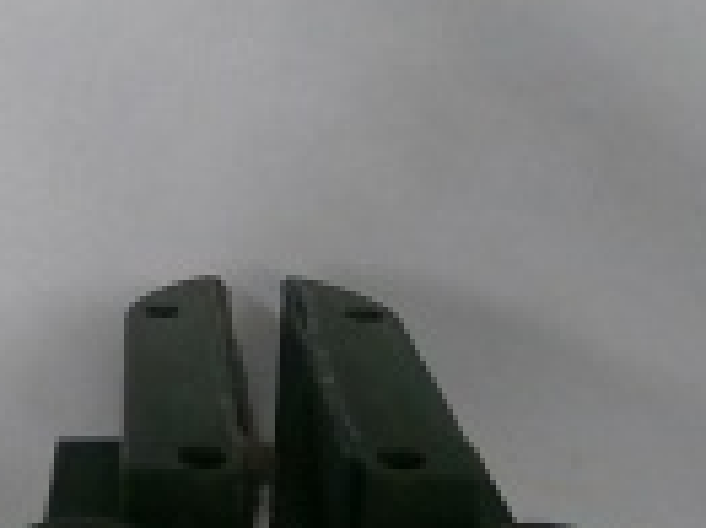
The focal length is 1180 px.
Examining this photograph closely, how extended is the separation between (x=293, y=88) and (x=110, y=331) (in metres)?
0.029

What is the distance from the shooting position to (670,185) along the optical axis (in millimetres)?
120

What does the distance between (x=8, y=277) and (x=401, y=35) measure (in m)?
0.044

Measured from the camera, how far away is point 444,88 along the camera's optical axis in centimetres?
11.5

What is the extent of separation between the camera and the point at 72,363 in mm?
110

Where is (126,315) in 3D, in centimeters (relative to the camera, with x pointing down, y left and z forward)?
(0.5, 2.0, 10.3)

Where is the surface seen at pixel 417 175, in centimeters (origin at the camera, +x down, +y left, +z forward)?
(-0.8, -0.6, 11.5)

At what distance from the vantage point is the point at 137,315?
0.102m

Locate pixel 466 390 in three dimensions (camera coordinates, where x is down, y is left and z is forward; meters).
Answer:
(0.013, -0.011, 0.117)

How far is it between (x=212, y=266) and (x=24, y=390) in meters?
0.022

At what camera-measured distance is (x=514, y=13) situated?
0.115 metres

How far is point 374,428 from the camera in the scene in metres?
0.078

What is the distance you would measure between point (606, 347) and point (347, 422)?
0.049 m

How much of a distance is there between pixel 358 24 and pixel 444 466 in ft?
0.171

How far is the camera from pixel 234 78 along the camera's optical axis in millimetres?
111

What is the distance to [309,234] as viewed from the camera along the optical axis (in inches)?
4.46

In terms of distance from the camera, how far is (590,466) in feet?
0.395
